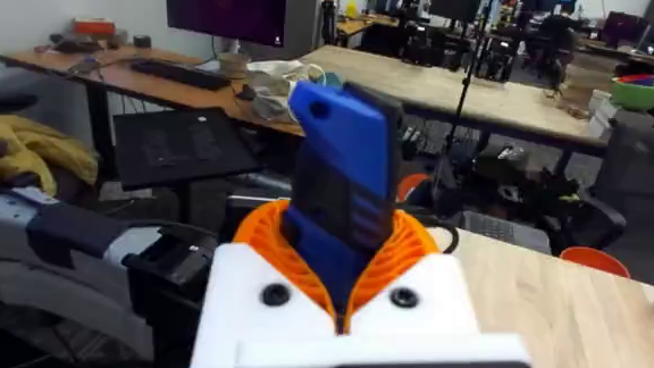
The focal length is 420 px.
Need to know if point 553,168 is further from the camera than point 564,360.
Answer: Yes.
What's the camera's distance to point 644,177? Roughly is fine.
Answer: 1.5 metres.
Is it the case that point 629,36 lies farther from the camera than point 508,286?
Answer: Yes.
Tell me how far into the scene point 348,3 sits, measured from the camera. Roughly is fine.
Answer: 4.4 metres.
Find the distance between point 89,101 and point 644,177. Roughly is fine.
Answer: 2.5 metres.
Based on this photo, what's the distance between point 348,3 and point 508,286? Roughly is fine.
Answer: 4.2 metres.
Length of the straight line joining point 553,168 and point 629,36? Roughly is fine.
Answer: 3.3 metres.
What's the distance from my viewpoint to point 89,101? Roughly is fine.
Answer: 2.2 metres.
